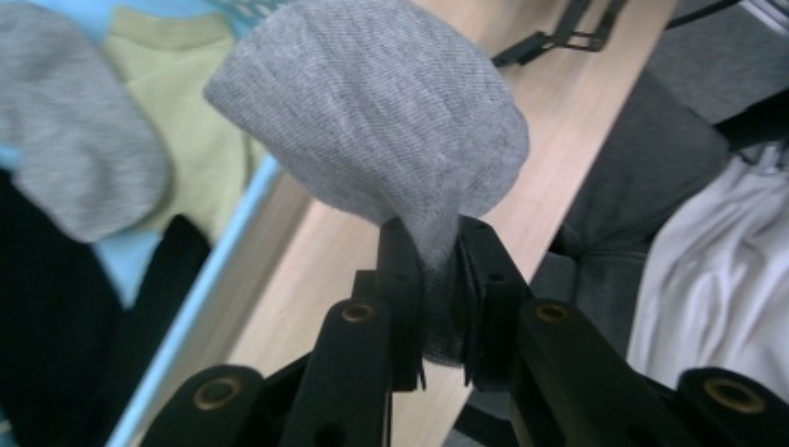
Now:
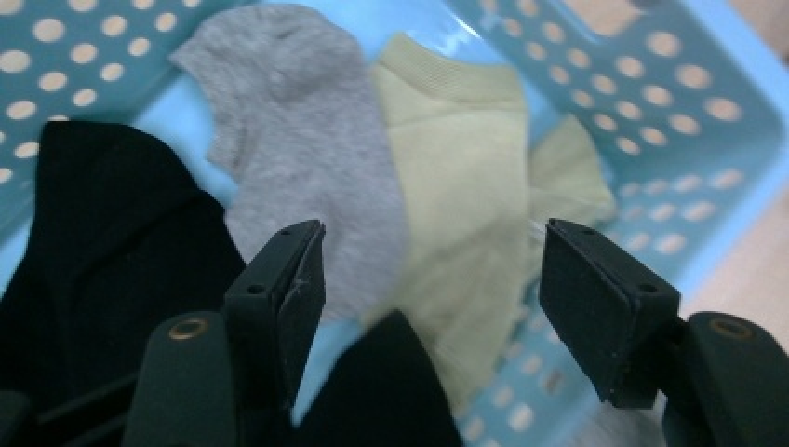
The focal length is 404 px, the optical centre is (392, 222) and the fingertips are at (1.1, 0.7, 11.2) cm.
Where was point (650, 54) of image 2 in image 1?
out of view
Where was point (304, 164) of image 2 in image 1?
[62, 124]
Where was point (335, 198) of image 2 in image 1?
[93, 143]
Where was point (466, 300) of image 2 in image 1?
[222, 193]
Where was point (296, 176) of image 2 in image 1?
[59, 134]
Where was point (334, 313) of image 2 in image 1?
[119, 225]
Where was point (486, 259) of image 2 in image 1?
[227, 160]
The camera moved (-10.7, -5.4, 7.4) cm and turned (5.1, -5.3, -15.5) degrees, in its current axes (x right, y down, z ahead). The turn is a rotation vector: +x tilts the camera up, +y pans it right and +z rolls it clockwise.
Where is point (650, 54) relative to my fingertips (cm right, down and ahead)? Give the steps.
Match in image 1: out of view, so can't triangulate
Depth by eye ≈ 14.1 cm
Right of the camera = (x - centre x) · depth / focal length = (650 - 392) · 14.1 / 404 = 9.0 cm
Down from the camera = (y - centre y) · depth / focal length = (54 - 222) · 14.1 / 404 = -5.9 cm
From the fingertips = (right, down, depth) - fingertips = (9.0, -5.9, 14.1) - (1.1, 0.7, 11.2) = (7.9, -6.6, 2.9) cm
Is that point where the fingertips would close? no
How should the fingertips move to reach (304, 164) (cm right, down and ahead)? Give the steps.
Match in image 1: (62, 124)
Lens distortion: small
With the camera's turn undone = (62, 124) rotated by (-5.1, 5.3, 15.5) degrees = (156, 94)
Disparity in x = 156 - 304 = -148 px
Pixels from centre = 156 - 392 = -236 px
Depth = (focal length · move right - pixels from centre · move ahead) / disparity = (404 · (-10.7) - (-236) · 7.4) / (-148) = (-4322.8 - (-1746.4)) / (-148) = -2576.4 / (-148) = 17.4 cm
Right of the camera = (x - centre x) · depth / focal length = (304 - 392) · 17.4 / 404 = -3.8 cm
Down from the camera = (y - centre y) · depth / focal length = (164 - 222) · 17.4 / 404 = -2.5 cm
From the fingertips = (right, down, depth) - fingertips = (-3.8, -2.5, 17.4) - (1.1, 0.7, 11.2) = (-4.9, -3.2, 6.2) cm
Is that point where the fingertips would close? no
